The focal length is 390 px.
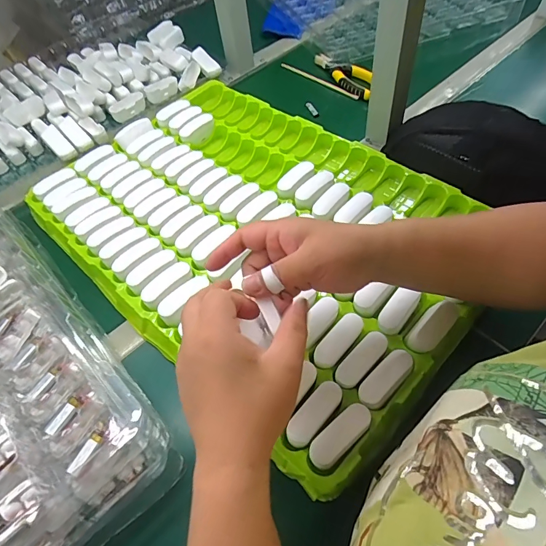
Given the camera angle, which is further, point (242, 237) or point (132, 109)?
point (132, 109)

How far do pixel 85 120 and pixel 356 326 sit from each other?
1.822 ft

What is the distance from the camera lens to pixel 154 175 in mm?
575

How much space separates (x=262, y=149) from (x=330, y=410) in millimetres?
396

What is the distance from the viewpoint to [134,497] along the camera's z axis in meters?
0.337

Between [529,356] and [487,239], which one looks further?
[487,239]

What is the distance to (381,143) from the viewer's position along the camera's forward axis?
587 millimetres

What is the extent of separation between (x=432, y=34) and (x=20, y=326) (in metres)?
0.844

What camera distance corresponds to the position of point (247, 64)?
2.453ft

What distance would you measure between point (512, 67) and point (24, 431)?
912 mm

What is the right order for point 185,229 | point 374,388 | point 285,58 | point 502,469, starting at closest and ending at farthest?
point 502,469
point 374,388
point 185,229
point 285,58

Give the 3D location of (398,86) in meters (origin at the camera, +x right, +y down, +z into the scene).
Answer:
(0.169, -0.251, 0.528)

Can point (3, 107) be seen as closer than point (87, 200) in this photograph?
No

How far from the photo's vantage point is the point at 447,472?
0.828 ft

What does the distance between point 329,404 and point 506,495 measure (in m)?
0.163

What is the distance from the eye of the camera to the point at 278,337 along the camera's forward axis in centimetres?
27.9

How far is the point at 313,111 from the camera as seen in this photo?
0.671 meters

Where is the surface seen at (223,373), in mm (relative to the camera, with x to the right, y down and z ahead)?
(-33, 66, 259)

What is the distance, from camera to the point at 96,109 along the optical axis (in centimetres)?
66.6

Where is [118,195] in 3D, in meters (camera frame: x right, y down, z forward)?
(-0.215, -0.108, 0.549)

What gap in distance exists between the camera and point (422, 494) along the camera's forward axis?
0.837 feet

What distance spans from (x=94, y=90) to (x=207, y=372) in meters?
0.615

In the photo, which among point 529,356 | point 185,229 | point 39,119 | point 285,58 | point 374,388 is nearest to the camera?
point 529,356
